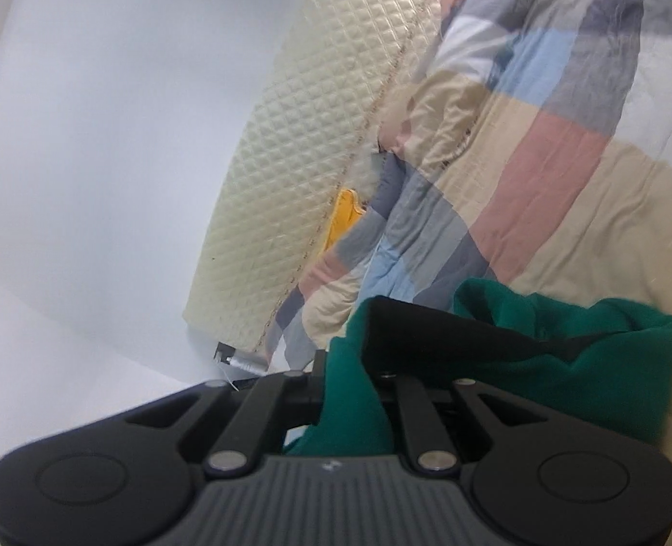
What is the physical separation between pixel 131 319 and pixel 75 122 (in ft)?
3.175

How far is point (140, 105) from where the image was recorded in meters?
1.110

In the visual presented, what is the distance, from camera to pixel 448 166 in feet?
2.236

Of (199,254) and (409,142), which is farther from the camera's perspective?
(199,254)

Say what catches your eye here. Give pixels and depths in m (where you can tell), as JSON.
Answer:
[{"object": "green garment", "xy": [618, 374]}, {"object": "cream quilted headboard", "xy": [309, 166], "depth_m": 1.124}]

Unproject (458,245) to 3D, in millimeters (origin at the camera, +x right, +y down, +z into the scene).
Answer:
(204, -45, 572)

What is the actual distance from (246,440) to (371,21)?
1.173 meters

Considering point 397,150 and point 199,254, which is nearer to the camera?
point 397,150

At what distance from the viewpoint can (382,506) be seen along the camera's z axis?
0.046 m

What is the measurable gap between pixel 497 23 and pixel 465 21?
0.068m

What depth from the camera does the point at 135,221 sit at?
4.346 feet

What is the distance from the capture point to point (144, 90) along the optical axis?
3.557ft

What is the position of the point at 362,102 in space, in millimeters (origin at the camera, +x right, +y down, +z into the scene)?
(84, -529, 1025)

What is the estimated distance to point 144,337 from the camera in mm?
1589

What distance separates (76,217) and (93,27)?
85.1cm

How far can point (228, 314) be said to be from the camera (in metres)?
1.408

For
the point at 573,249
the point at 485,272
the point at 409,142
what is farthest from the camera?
the point at 409,142

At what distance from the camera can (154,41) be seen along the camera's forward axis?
0.997m
